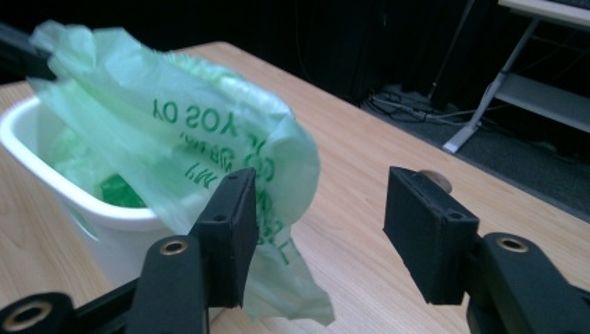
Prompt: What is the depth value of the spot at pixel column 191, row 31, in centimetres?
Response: 122.8 cm

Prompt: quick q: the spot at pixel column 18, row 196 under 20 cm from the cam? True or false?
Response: false

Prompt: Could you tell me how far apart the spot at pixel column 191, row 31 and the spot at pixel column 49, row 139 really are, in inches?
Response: 48.0 in

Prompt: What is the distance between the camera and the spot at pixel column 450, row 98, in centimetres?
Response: 195.7 cm

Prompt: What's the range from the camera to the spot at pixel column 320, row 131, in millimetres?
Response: 461 mm

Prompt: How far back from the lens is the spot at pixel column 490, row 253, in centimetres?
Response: 6.1 cm

